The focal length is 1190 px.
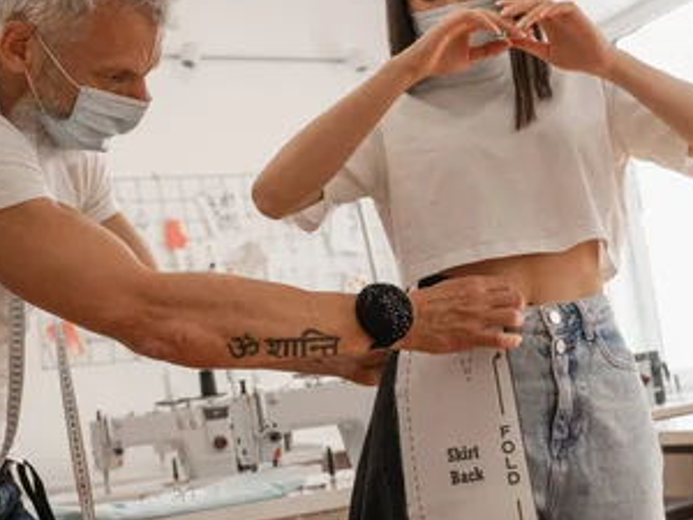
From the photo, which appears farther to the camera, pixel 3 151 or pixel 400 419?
pixel 400 419

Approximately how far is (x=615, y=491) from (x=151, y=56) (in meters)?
0.76

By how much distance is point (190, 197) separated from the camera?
604 cm

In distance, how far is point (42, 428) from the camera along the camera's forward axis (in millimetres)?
5474

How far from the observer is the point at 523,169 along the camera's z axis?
1.50m

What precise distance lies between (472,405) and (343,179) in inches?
14.2

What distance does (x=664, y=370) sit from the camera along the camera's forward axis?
503cm

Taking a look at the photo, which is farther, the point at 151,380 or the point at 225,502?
the point at 151,380

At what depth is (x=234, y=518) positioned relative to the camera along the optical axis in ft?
8.87

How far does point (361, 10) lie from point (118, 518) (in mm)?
4706

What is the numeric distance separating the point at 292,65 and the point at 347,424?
3828mm

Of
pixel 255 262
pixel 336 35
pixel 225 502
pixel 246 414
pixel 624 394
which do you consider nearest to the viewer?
pixel 624 394

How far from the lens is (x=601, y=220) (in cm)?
153

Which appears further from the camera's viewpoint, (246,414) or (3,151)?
(246,414)

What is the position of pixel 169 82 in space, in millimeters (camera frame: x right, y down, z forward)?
(-910, -914, 6146)

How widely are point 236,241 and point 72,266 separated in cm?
486

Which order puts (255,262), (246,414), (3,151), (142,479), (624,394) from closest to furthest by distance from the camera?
(3,151), (624,394), (246,414), (255,262), (142,479)

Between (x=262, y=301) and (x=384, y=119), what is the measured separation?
0.44 m

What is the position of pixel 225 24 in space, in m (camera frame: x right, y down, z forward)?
(-0.65, -1.25, 6.36)

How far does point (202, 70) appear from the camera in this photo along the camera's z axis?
245 inches

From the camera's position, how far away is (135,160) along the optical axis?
19.5ft

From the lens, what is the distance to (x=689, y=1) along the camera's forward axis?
574 cm

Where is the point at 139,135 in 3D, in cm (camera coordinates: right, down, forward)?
(-104, -63, 600)
